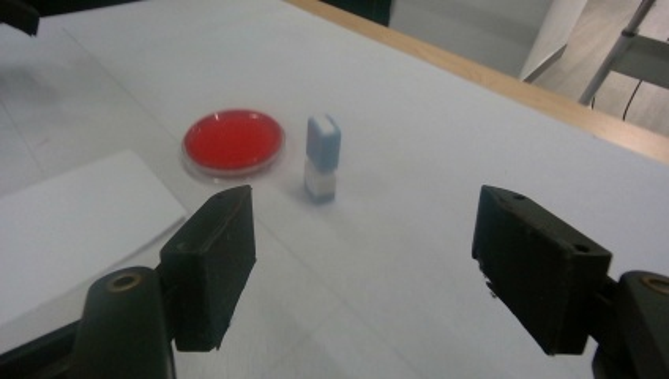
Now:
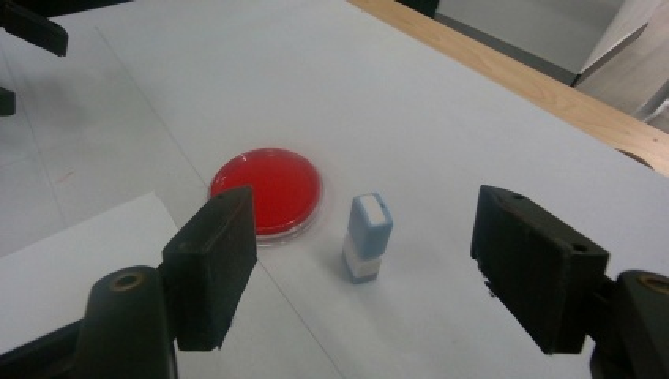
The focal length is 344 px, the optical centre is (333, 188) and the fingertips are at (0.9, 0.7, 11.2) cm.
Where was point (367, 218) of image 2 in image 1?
[319, 130]
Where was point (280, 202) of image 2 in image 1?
[245, 148]
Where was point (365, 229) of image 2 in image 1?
[319, 139]
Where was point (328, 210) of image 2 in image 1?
[291, 155]
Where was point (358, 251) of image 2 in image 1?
[316, 166]
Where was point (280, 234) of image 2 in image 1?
[245, 170]
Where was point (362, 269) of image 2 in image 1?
[320, 185]
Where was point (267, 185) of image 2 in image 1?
[235, 136]
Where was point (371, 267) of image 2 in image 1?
[328, 185]
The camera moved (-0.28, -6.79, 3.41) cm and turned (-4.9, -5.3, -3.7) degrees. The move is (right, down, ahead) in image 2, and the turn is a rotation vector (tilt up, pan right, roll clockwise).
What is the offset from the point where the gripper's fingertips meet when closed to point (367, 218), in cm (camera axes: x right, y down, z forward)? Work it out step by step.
Same point in image 1: (319, 130)
Lens distortion: small
Without the rotation = (319, 130) rotated by (4.9, 5.3, 3.7) degrees = (356, 99)
Shift in y = 99 - 218 = -119 px
Pixels from centre = 99 - 188 = -89 px
Depth = (focal length * move down - pixels from centre * move ahead) / shift = (344 * (-6.79) - (-89) * 3.41) / (-119) = (-2335.76 - (-303.49)) / (-119) = -2032.27 / (-119) = 17.1 cm
Right of the camera = (x - centre x) * depth / focal length = (367 - 333) * 17.1 / 344 = 1.7 cm
Down from the camera = (y - centre y) * depth / focal length = (218 - 188) * 17.1 / 344 = 1.5 cm
From the fingertips = (right, down, depth) - fingertips = (1.7, 1.5, 17.1) - (0.9, 0.7, 11.2) = (0.8, 0.8, 5.9) cm
Between the fingers? no
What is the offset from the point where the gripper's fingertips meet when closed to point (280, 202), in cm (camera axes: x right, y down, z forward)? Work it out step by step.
Same point in image 1: (245, 148)
Lens distortion: small
Without the rotation = (245, 148) rotated by (4.9, 5.3, 3.7) degrees = (281, 114)
Shift in y = 114 - 202 = -88 px
Pixels from centre = 114 - 188 = -74 px
Depth = (focal length * move down - pixels from centre * move ahead) / shift = (344 * (-6.79) - (-74) * 3.41) / (-88) = (-2335.76 - (-252.34)) / (-88) = -2083.42 / (-88) = 23.7 cm
Right of the camera = (x - centre x) * depth / focal length = (280 - 333) * 23.7 / 344 = -3.7 cm
Down from the camera = (y - centre y) * depth / focal length = (202 - 188) * 23.7 / 344 = 1.0 cm
From the fingertips = (right, down, depth) - fingertips = (-3.7, 1.0, 23.7) - (0.9, 0.7, 11.2) = (-4.6, 0.3, 12.5) cm
Between the fingers? no
